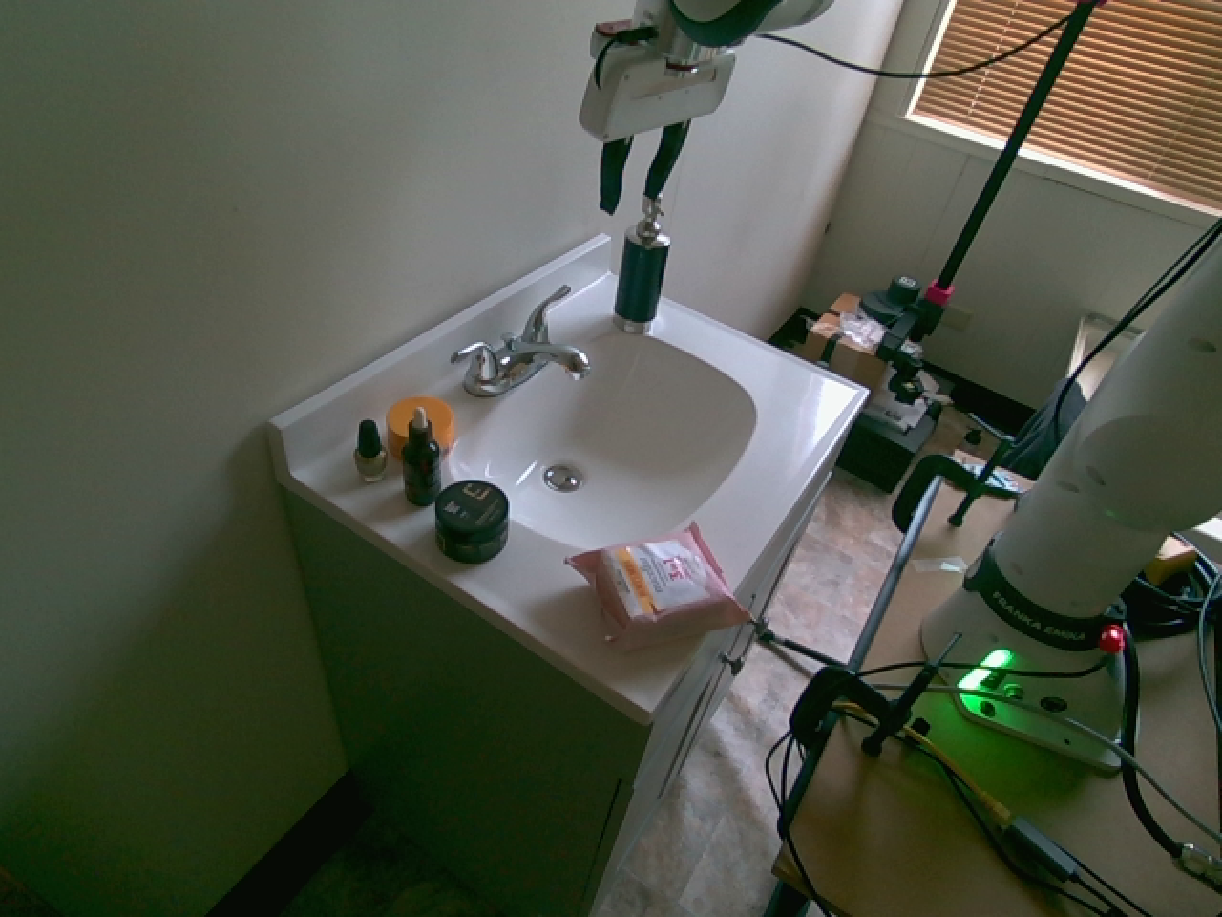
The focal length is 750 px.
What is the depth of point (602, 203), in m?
0.841
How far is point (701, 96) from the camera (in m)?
0.811
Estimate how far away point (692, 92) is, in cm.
79.4
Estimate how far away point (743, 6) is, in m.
0.569
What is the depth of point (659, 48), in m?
0.714
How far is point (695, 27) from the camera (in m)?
0.597
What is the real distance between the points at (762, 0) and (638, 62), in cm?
16.8
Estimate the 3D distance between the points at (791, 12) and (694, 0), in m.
0.094
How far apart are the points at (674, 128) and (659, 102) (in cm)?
7.6
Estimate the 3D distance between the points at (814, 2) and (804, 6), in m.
0.013
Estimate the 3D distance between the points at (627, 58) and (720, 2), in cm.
14.7
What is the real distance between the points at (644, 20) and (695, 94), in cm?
11.2
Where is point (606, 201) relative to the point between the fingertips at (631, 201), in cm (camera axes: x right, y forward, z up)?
-2.9, -3.9, -1.3
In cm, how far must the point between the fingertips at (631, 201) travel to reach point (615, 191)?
5.7
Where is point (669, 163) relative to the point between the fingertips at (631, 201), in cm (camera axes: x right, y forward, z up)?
4.3, -1.1, 4.0
